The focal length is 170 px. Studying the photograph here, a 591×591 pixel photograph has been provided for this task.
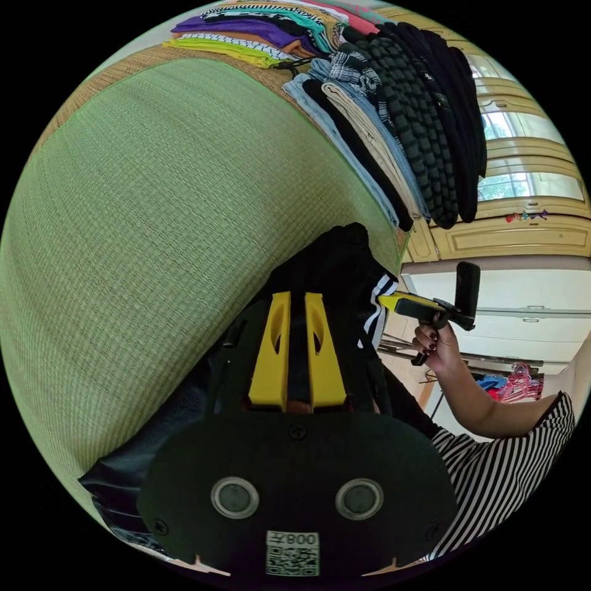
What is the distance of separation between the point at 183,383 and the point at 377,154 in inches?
15.00

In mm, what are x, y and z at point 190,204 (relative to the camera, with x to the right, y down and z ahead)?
(-89, -80, 113)

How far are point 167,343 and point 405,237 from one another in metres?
0.43

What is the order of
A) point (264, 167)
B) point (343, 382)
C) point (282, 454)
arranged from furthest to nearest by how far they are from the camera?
point (264, 167), point (343, 382), point (282, 454)

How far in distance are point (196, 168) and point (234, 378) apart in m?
0.17

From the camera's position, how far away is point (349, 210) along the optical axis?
0.22m

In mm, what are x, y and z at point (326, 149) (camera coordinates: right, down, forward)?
(42, -232, 204)

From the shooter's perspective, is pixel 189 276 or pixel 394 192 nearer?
pixel 189 276

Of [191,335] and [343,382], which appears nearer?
[343,382]

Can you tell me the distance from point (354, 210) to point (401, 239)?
0.505 feet

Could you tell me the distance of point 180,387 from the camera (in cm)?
10.8

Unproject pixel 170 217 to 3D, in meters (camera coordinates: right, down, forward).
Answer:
(-0.101, -0.066, 0.104)

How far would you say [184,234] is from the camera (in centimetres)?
11.2

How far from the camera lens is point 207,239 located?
123 mm

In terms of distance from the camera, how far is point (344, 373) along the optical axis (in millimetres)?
71

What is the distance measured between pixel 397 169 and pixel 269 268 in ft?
0.87

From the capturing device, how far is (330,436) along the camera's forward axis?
0.04m

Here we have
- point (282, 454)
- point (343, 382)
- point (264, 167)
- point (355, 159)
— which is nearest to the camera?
point (282, 454)

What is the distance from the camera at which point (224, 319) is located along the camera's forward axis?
13.3 centimetres

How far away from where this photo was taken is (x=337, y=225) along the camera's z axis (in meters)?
0.21

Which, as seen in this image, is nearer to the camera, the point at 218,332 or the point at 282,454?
the point at 282,454

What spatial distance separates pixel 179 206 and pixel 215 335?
0.11m

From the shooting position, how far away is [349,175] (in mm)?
230
